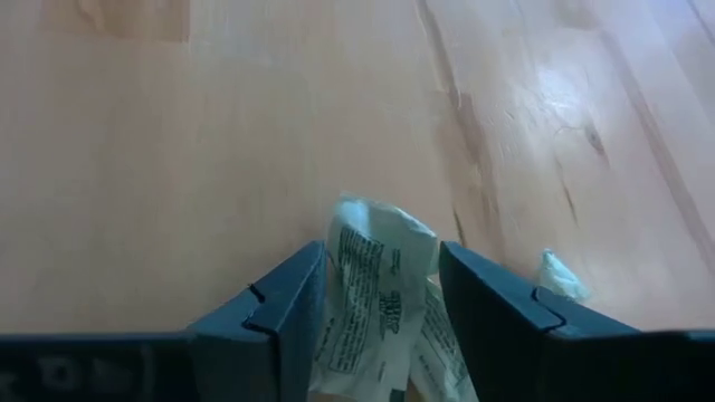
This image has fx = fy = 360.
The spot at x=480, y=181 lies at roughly 13.8 cm from the camera.
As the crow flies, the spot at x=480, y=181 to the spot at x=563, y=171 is 4.3 cm.
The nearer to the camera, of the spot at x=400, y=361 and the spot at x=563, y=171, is the spot at x=400, y=361.
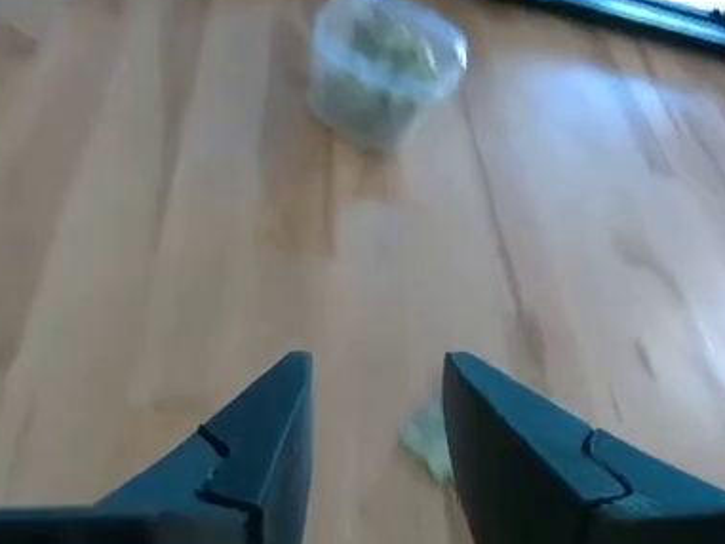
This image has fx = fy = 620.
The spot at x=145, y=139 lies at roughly 33.1 cm from the camera.
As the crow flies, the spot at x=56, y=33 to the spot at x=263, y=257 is 20.2 cm.
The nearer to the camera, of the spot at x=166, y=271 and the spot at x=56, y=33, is the spot at x=166, y=271.
